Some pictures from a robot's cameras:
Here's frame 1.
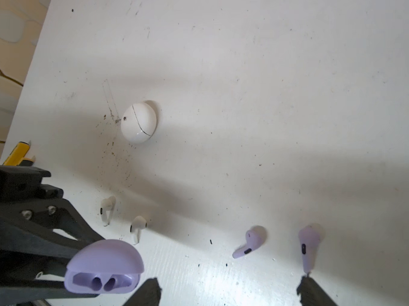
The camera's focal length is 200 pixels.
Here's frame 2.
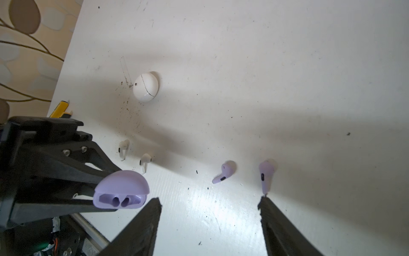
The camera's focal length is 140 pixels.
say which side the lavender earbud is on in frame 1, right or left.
right
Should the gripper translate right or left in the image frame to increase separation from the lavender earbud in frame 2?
left
